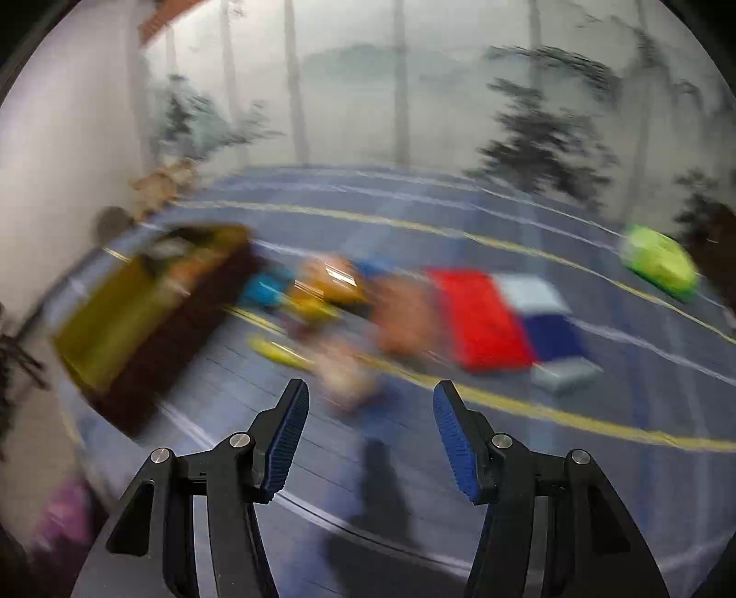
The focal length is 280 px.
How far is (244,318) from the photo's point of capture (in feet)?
0.780

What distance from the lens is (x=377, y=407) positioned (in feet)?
0.563

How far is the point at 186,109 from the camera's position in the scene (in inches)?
46.81

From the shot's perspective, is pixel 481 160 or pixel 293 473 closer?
pixel 293 473

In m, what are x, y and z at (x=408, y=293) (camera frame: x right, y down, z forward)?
(0.031, -0.014, 0.223)

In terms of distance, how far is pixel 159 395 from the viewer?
0.564 ft

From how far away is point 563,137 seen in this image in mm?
684

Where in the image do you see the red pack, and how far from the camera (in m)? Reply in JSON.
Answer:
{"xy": [479, 318], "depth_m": 0.210}

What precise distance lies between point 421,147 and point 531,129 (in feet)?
1.447

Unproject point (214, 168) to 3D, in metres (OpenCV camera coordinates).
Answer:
(-1.019, -0.938, 1.482)

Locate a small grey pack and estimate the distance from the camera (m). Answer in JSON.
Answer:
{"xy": [566, 375], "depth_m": 0.160}

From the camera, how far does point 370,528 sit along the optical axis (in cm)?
11.5

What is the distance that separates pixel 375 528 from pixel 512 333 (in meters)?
0.164

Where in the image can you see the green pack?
(658,262)

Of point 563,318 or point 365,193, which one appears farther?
point 365,193

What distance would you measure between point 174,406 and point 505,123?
113.4 cm

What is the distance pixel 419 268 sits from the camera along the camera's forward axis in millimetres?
281

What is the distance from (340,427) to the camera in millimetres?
162

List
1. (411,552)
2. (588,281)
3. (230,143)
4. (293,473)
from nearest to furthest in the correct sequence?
1. (411,552)
2. (293,473)
3. (588,281)
4. (230,143)

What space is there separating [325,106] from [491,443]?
131.4cm
